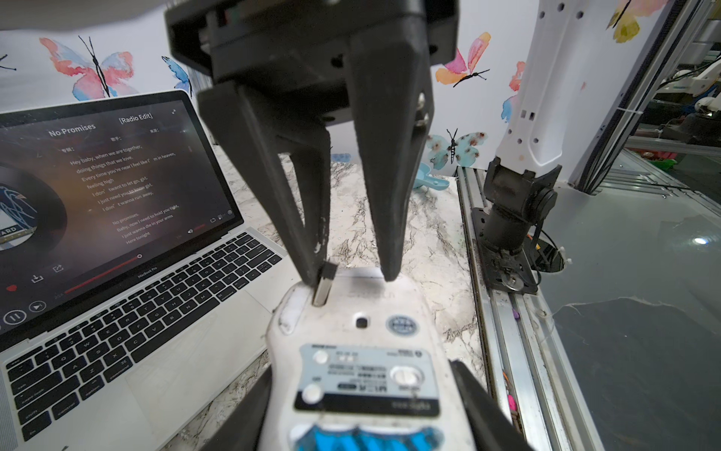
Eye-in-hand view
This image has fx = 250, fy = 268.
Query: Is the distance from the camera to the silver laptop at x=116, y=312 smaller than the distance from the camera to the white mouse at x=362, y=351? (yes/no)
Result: no
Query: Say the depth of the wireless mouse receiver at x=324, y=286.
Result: ~10 cm
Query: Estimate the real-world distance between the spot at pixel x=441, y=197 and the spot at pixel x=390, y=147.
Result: ~53 cm
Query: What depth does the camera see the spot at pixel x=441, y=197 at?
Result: ~57 cm
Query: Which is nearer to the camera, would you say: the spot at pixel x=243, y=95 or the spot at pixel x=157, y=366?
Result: the spot at pixel x=243, y=95
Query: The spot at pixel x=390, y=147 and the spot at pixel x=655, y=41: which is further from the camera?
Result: the spot at pixel x=655, y=41
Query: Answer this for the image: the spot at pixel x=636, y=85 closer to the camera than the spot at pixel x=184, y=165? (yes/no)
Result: no
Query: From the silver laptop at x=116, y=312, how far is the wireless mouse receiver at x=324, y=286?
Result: ~37 cm
